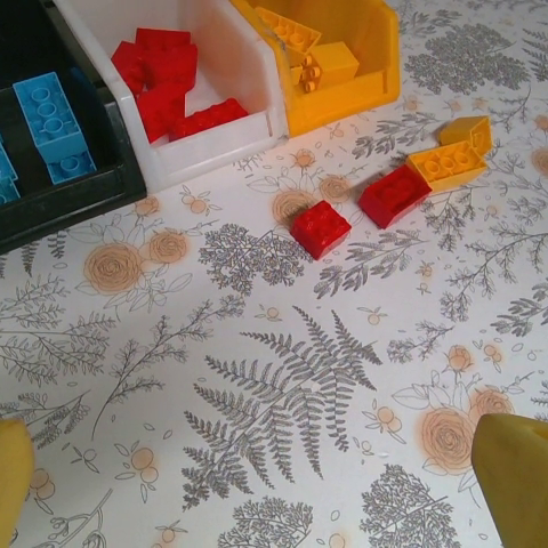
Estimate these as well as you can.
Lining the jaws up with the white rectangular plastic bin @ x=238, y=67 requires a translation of 0.8 cm to the left and 6.6 cm up.
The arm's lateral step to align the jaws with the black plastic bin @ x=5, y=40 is 18.8 cm to the left.
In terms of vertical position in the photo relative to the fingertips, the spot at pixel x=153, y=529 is further down.
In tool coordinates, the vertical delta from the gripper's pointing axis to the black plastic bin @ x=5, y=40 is 8.6 cm up.
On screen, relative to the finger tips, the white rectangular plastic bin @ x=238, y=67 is higher.
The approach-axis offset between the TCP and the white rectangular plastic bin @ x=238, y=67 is 32.0 cm.
